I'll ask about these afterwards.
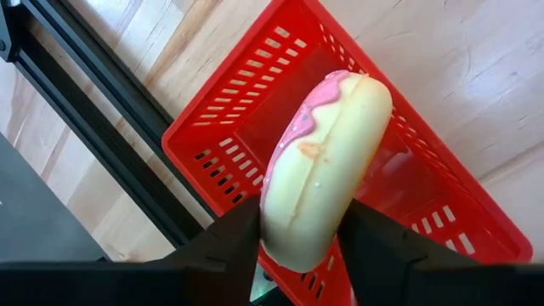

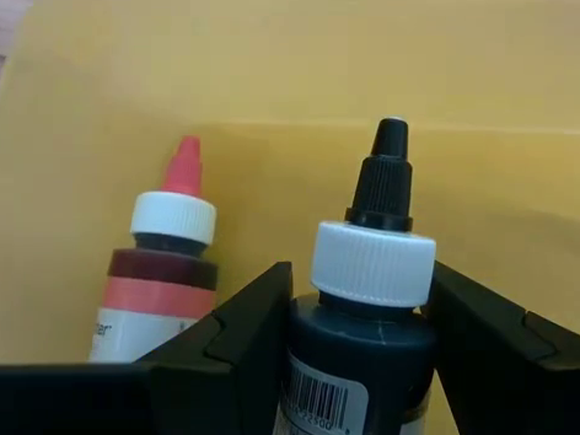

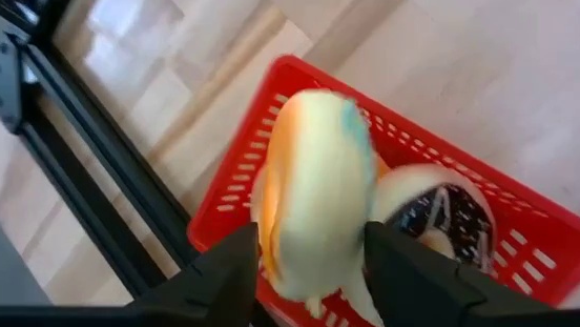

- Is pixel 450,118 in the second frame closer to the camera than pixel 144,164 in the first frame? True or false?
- true
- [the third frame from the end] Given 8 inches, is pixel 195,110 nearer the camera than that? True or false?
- true
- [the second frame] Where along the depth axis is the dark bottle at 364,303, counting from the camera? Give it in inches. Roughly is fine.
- approx. 3 inches
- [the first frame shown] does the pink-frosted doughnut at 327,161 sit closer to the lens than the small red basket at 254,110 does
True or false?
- true
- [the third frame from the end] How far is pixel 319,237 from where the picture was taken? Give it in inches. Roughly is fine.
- approx. 3 inches
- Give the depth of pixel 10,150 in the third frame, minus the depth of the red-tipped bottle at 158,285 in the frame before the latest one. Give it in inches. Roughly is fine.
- 8 inches
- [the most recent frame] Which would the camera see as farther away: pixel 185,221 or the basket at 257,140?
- pixel 185,221
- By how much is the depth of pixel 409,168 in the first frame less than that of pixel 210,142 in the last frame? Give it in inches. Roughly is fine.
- 3 inches
